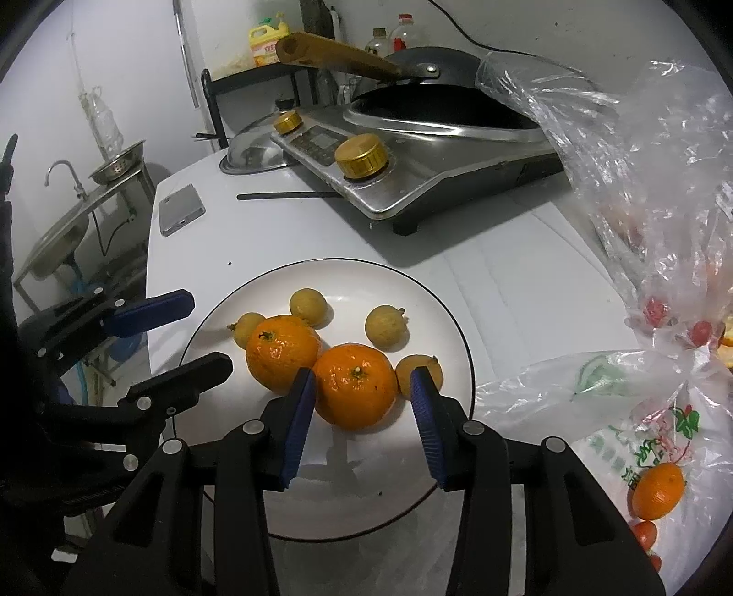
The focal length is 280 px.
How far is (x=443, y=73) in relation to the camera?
28.0 cm

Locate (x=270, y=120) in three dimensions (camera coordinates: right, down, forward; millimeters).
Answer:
(-189, -367, 471)

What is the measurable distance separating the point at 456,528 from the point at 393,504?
42 mm

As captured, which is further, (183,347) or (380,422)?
(183,347)

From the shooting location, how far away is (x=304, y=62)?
0.163 metres

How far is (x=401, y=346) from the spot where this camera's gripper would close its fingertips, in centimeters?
4.9

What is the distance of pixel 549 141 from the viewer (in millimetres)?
221

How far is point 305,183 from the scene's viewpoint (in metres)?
0.363

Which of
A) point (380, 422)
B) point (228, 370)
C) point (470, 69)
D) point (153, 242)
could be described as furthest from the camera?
point (153, 242)

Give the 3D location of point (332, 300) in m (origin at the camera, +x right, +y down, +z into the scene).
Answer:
(-0.021, 0.001, 0.199)

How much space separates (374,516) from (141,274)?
1676 mm

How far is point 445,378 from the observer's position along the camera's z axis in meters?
0.143

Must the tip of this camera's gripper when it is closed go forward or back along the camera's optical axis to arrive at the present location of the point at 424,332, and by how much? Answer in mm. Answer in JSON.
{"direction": "forward", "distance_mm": 37}

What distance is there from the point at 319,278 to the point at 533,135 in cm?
26.8

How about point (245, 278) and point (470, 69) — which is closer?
point (245, 278)

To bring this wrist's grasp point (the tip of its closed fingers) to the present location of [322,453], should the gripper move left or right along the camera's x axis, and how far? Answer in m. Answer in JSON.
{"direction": "left", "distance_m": 0.023}

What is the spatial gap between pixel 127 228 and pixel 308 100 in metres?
1.159

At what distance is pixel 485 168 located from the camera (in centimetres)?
19.7

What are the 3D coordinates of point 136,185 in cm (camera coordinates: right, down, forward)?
(-116.7, -59.0, 102.1)

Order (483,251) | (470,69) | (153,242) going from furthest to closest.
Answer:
1. (153,242)
2. (470,69)
3. (483,251)

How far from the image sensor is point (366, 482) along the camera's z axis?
0.123 m

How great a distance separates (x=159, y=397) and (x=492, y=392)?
0.569ft

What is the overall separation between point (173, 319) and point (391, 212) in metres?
0.156

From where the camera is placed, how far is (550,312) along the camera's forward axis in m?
0.188

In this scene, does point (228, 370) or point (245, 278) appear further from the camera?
point (245, 278)

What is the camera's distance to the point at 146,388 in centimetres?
8.9

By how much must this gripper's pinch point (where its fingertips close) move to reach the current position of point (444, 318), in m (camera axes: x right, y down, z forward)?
(0.047, -0.026, 0.030)
